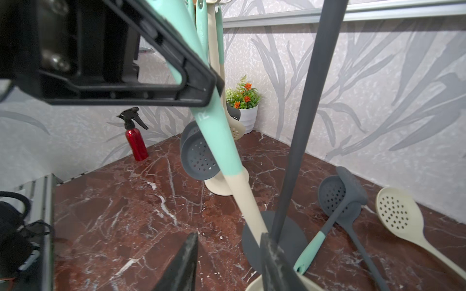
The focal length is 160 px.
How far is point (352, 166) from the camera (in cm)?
53.2
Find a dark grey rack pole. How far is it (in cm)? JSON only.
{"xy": [334, 14], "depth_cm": 14.2}
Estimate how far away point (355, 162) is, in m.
0.521
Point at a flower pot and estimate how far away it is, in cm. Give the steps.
Pixel: (248, 113)
Opposite edges: (248, 108), (248, 133)
Span in the image = 133 - 108 = 25 px
Actual span ≈ 10.7 cm
Distance from the camera = focal length · actual span / span in the image = 160 · 10.7 / 25 = 68.5 cm
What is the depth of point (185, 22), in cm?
7.7
